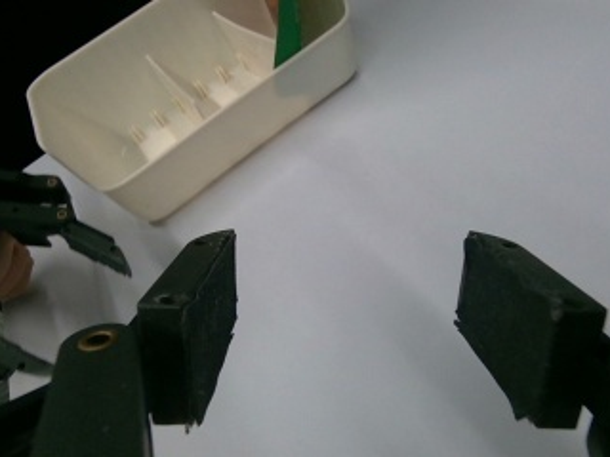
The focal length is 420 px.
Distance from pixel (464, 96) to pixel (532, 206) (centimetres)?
approximately 10.3 centimetres
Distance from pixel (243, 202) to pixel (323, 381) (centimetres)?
approximately 14.6 centimetres
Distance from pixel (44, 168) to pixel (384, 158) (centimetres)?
approximately 37.6 centimetres
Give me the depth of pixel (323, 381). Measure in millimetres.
approximately 199 millimetres
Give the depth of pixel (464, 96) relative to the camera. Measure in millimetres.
approximately 278 millimetres
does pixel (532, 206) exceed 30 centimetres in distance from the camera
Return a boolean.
false
